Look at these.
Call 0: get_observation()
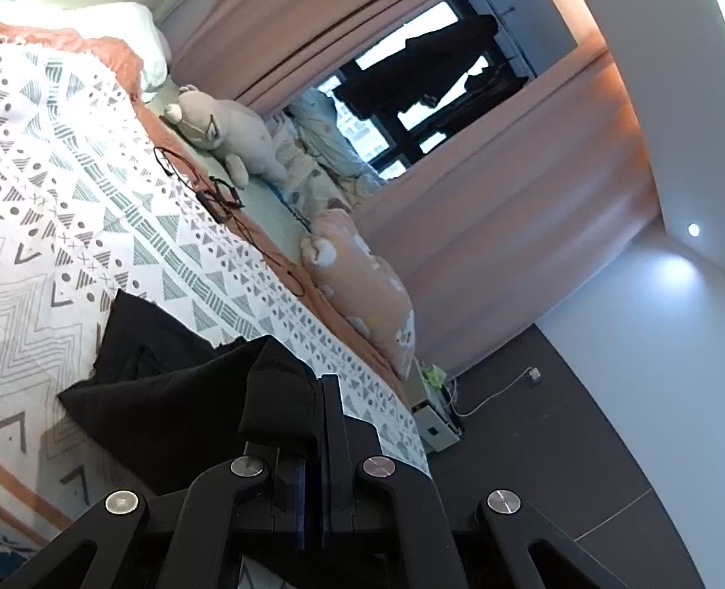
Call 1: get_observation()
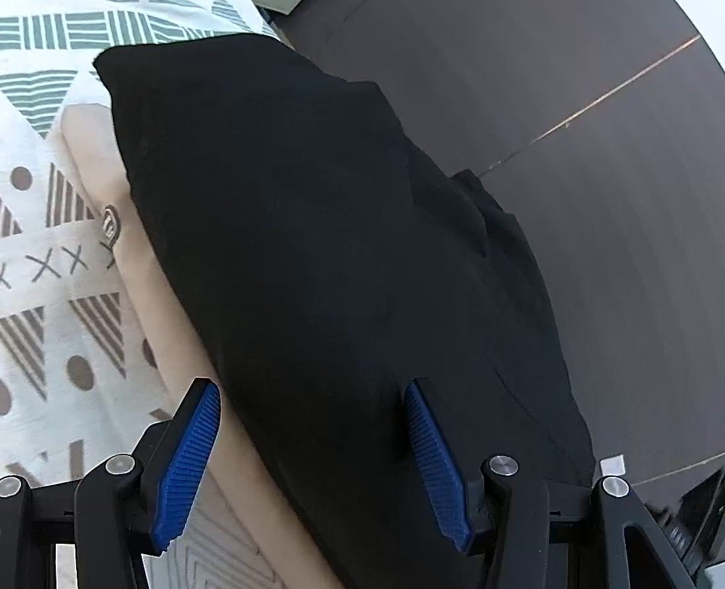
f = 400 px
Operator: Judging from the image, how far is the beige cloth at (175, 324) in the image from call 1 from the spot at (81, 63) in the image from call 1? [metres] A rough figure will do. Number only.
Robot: 0.2
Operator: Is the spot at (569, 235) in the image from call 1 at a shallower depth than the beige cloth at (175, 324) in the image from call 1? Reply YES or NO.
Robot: NO
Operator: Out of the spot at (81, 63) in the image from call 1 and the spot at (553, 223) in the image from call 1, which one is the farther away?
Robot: spot at (553, 223) in the image from call 1
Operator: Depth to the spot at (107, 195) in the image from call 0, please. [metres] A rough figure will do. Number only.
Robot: 0.6
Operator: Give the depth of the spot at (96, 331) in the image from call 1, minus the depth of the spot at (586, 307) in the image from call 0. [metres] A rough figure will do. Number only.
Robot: -2.2
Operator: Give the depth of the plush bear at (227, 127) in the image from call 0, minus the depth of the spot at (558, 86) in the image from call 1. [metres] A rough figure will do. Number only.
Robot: 0.4
